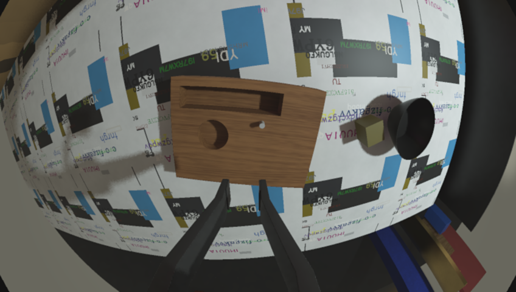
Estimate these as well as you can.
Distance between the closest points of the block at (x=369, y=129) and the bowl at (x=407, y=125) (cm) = 1.8
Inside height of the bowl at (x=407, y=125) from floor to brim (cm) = 5.4
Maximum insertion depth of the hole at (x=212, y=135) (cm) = 2.0
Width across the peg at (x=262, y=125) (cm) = 0.7
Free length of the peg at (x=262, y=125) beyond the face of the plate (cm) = 1.3
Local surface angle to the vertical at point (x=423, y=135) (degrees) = 22
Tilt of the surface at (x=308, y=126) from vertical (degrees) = 90
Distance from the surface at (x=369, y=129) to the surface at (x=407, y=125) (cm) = 14.3
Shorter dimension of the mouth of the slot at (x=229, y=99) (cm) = 3.2
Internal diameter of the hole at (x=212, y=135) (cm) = 4.6
